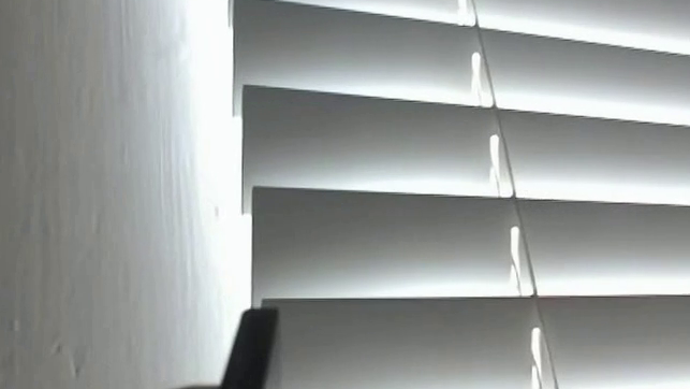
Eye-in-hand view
- Give me the range from the camera to the blinds located at (356, 143). Answer in inches. Number only.
= 12.6
- Measure the surface at (77, 71) to the blinds located at (356, 143), straight line. Answer in inches. Number only.
= 4.8
- The surface at (137, 62) is less than 10 inches from camera, true? Return a boolean.
= false
- The surface at (326, 330) is how far from the camera, in inches? Number only.
= 11.0
- Please report the distance between the lens and the surface at (329, 52). Answer in inches. Number only.
= 13.2
- What's the distance from my viewpoint to the surface at (648, 241), in inches? Number only.
= 13.9
- Range to the surface at (89, 300), in inches? Number only.
= 11.6
